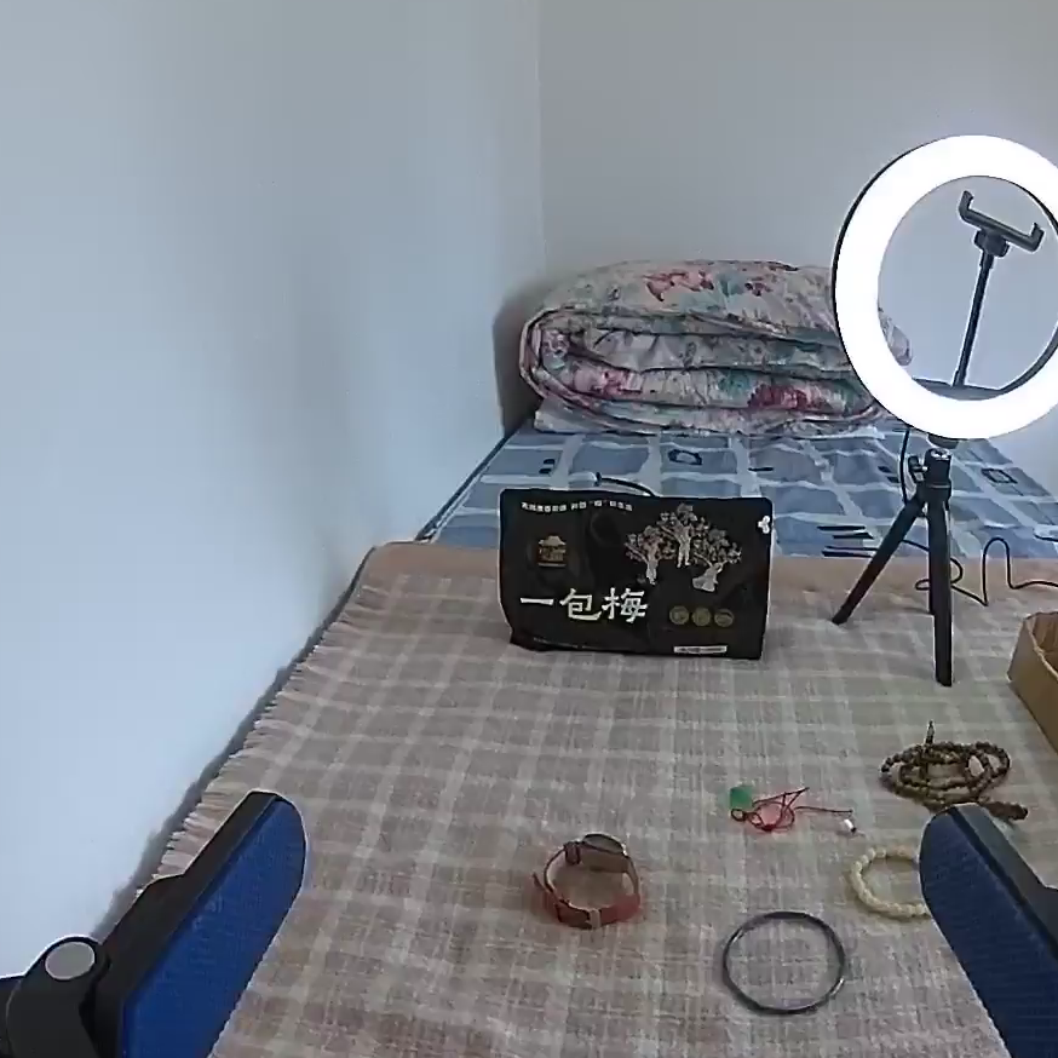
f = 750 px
Question: Which way in the image, up or down, should the robot move the black snack bag near [636, 592] to put it at the red-strapped watch?
Answer: down

Question: Does the black snack bag near [636, 592] come in narrower than 0.1 m?
Answer: no

Question: Seen from the camera, does the black snack bag near [636, 592] have to move closer or farther to get over to the red-strapped watch?
Answer: closer

